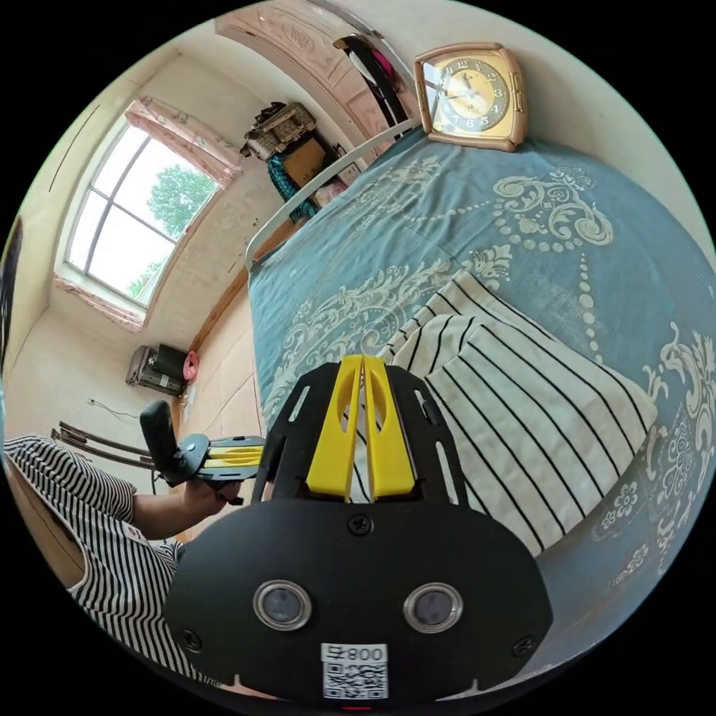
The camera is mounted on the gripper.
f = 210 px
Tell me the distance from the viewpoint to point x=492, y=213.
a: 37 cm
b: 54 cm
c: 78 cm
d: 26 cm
d: 26 cm
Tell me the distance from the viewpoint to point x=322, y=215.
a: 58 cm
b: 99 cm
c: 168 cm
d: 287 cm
a: 58 cm
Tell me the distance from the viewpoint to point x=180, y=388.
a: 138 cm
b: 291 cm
b: 291 cm
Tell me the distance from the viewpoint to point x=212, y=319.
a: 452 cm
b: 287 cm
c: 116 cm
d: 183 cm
b: 287 cm
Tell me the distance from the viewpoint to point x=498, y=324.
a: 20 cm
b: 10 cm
a: 20 cm
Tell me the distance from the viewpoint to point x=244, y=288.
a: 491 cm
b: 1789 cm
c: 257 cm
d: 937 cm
c: 257 cm
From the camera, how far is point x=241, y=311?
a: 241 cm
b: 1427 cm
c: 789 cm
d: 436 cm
a: 241 cm
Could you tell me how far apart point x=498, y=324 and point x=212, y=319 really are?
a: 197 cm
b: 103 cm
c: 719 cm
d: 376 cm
d: 376 cm
